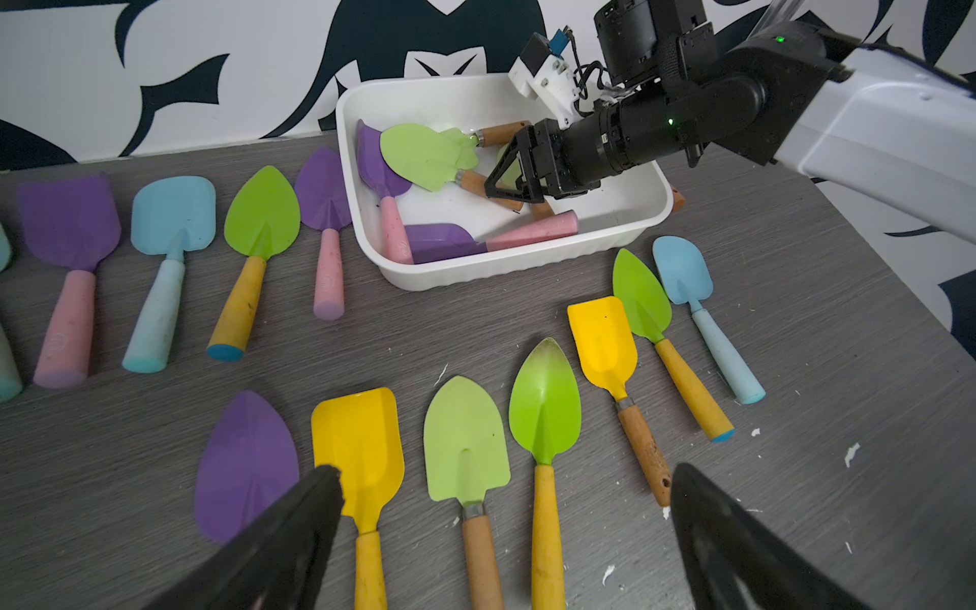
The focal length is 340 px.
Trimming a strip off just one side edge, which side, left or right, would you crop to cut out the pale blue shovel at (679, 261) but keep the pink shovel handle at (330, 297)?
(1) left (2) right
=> (2)
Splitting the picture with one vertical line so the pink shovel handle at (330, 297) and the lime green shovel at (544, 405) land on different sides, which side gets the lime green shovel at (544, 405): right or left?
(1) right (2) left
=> (1)
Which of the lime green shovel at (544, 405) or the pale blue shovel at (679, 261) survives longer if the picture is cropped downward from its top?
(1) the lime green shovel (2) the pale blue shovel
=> (1)
